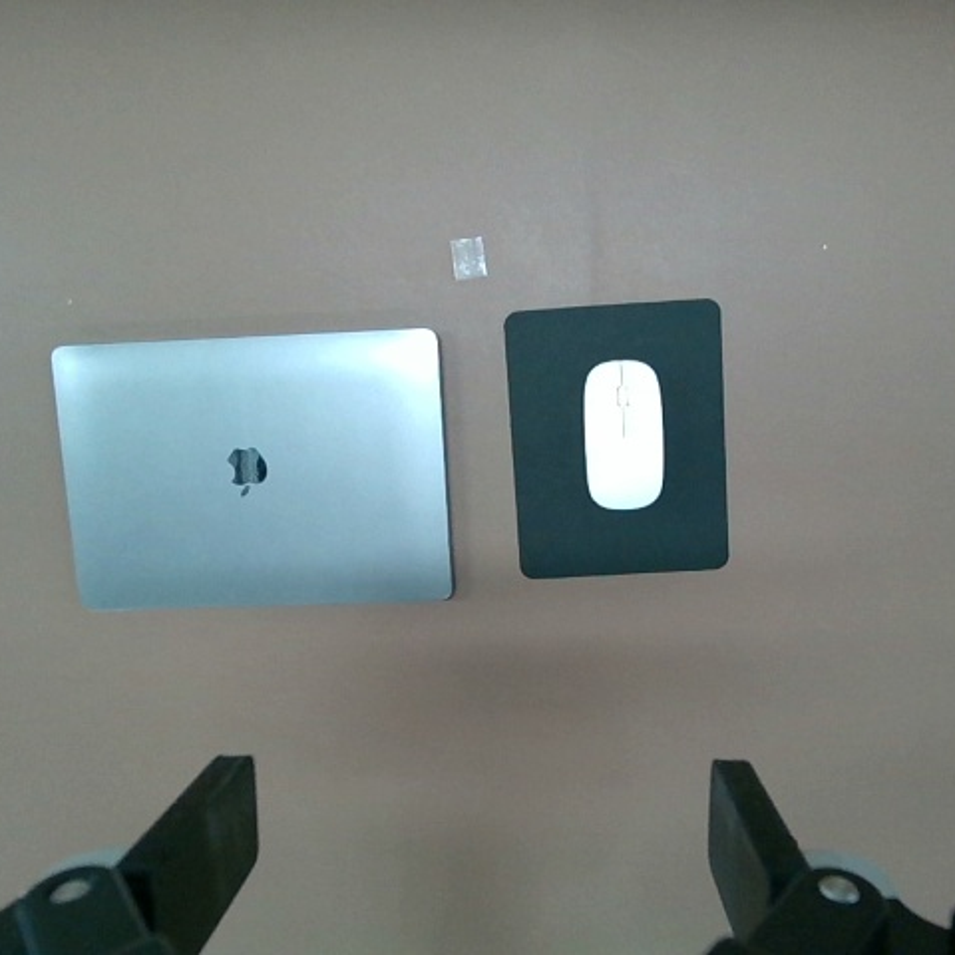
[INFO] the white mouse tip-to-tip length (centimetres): 11.4
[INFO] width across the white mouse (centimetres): 6.1
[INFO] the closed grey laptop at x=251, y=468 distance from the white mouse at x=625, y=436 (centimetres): 29.1
